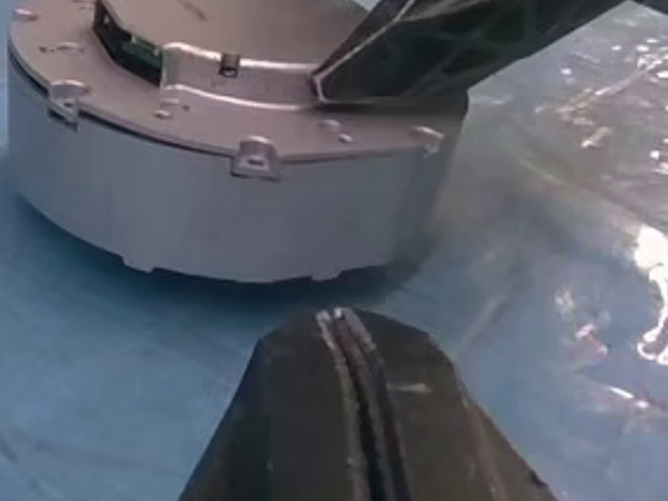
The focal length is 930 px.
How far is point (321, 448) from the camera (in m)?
0.07
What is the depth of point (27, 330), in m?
0.16
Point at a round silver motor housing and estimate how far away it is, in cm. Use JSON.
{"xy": [175, 142], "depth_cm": 15.1}
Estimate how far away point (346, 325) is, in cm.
9.1
